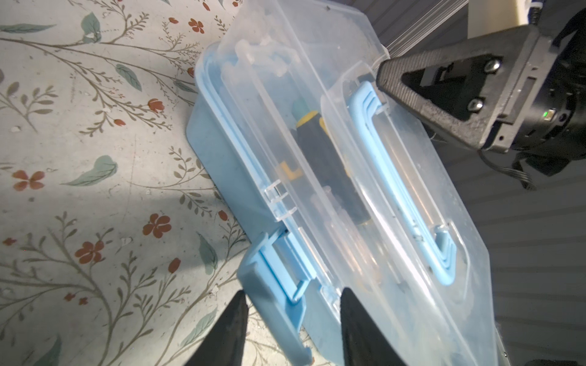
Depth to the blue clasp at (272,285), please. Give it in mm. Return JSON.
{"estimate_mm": 96}
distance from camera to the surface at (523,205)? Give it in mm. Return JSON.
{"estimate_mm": 489}
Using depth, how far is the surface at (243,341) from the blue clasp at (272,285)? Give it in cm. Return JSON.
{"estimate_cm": 2.3}
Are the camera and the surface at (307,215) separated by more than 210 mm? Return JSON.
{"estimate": false}
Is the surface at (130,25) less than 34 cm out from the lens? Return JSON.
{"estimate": true}
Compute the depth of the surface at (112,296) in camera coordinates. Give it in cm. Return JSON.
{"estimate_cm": 12.4}
